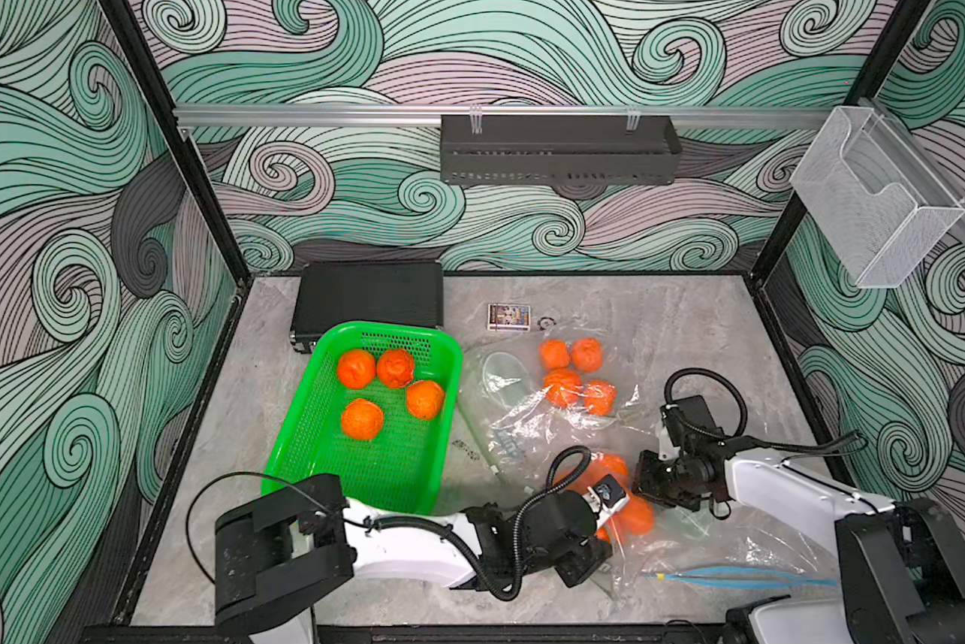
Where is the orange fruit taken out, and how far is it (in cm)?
(356, 368), 98.7 cm
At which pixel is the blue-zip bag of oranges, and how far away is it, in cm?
(696, 560), 83.6 cm
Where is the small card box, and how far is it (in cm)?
(502, 317), 113.5 cm
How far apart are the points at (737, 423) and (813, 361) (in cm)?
42.5
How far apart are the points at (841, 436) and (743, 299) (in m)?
0.332
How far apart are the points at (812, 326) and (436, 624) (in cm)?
90.3
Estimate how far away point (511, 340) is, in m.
1.096
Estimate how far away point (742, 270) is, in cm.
127.3
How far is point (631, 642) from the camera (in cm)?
77.8
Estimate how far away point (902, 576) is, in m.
0.434
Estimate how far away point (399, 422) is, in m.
0.987
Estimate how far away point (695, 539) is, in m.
0.842
